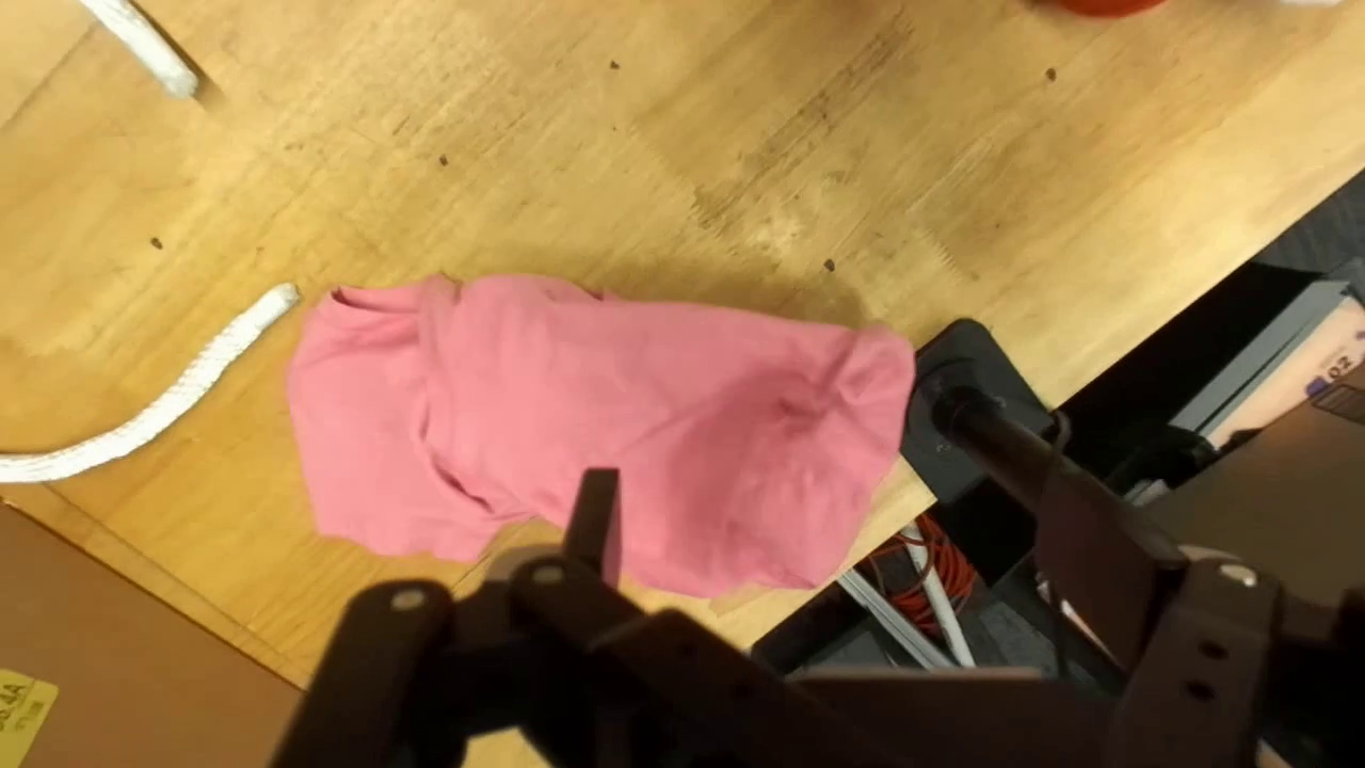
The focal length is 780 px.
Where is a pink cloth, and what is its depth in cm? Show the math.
Location: (485, 385)
Opposite edges: (288, 393), (888, 471)
Size in the image = √((888 - 288)² + (471 - 393)²) = 605 px
True size ≈ 30.5 cm
Depth = focal length × true size / size in the image = 780 × 30.5 / 605 = 39.3 cm
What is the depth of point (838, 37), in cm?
37.1
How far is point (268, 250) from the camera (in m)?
0.38
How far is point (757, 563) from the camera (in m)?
0.41
